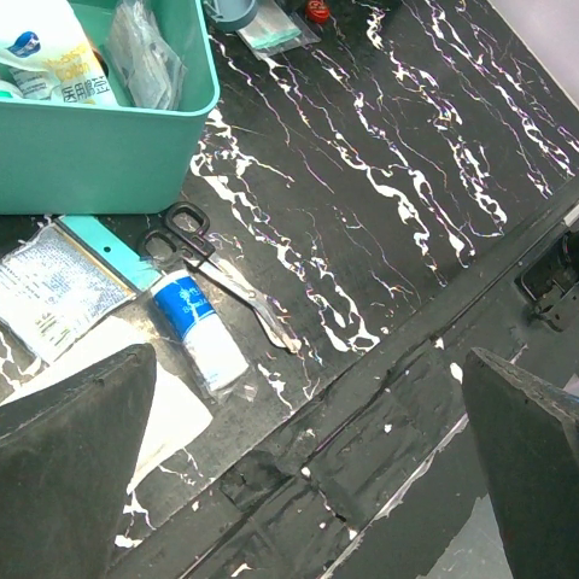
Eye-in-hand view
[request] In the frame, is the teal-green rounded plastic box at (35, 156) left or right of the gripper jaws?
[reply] left
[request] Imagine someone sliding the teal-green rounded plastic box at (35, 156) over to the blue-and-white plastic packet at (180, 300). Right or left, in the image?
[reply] right
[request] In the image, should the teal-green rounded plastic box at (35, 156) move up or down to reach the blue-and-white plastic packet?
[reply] down
